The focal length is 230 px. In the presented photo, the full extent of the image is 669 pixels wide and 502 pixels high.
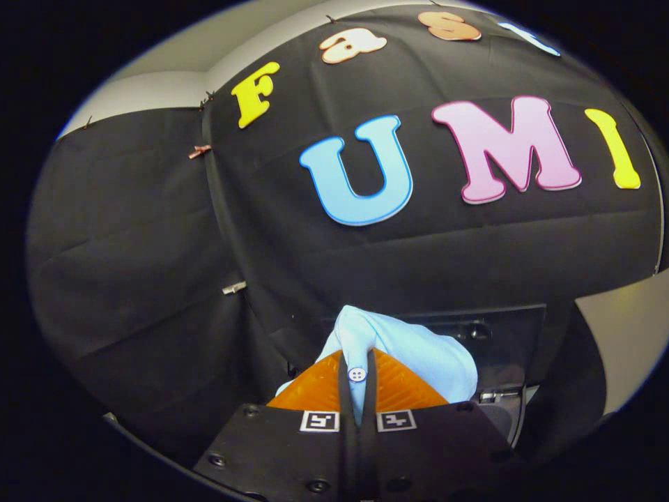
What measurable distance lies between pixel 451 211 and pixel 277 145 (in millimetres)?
627

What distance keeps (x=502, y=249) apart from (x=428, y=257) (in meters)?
0.214

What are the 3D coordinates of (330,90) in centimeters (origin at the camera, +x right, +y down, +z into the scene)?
(-3.3, -58.6, 55.5)

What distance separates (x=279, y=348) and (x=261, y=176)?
2.913 feet

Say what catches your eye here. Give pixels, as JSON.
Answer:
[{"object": "light blue garment", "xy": [417, 348]}, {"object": "washing machine", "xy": [507, 335]}]

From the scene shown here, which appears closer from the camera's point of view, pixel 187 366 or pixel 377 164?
pixel 377 164

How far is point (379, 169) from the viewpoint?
58.3 centimetres

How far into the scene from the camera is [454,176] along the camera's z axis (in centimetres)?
49.3

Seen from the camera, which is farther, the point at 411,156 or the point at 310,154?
the point at 310,154

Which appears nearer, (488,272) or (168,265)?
(488,272)

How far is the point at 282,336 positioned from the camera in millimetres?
1002

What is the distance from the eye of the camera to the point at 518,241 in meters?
0.456

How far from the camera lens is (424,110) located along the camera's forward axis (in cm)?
46.0

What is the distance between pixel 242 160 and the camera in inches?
32.20

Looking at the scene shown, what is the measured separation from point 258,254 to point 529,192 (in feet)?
3.233

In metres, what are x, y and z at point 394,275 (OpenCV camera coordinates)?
(0.180, 0.083, 0.672)

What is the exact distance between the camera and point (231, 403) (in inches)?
29.40

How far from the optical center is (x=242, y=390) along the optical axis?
32.18 inches
